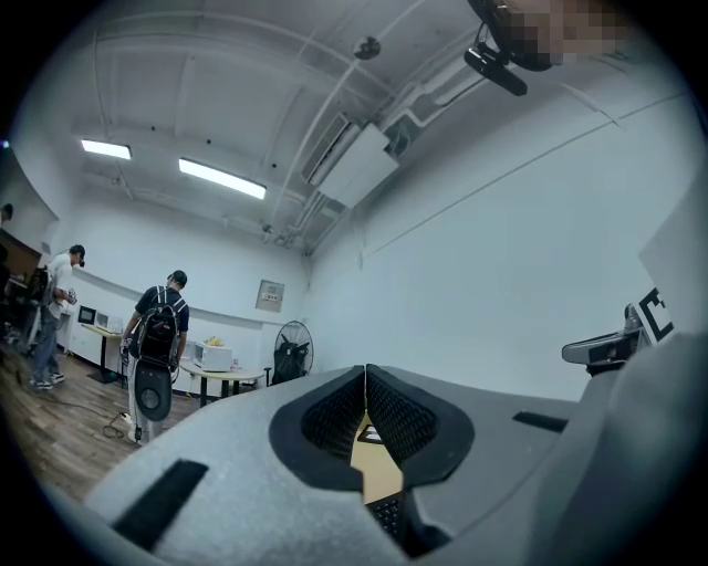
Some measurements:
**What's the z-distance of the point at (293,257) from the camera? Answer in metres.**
3.302 m

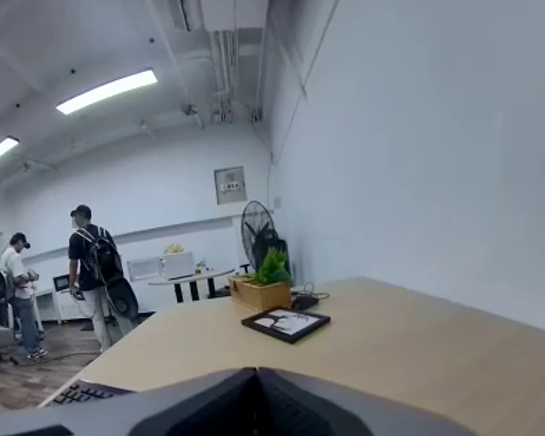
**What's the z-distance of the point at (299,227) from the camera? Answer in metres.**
2.192 m

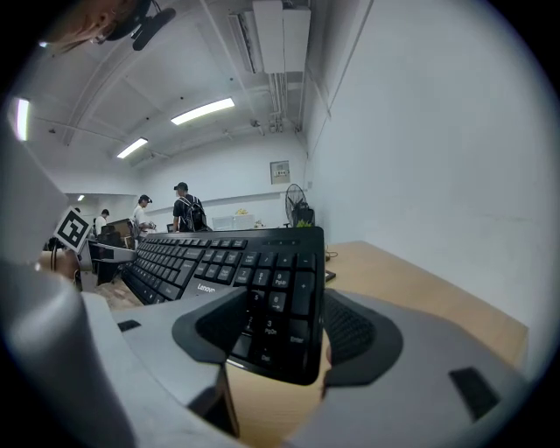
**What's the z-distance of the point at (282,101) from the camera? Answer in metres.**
1.962 m

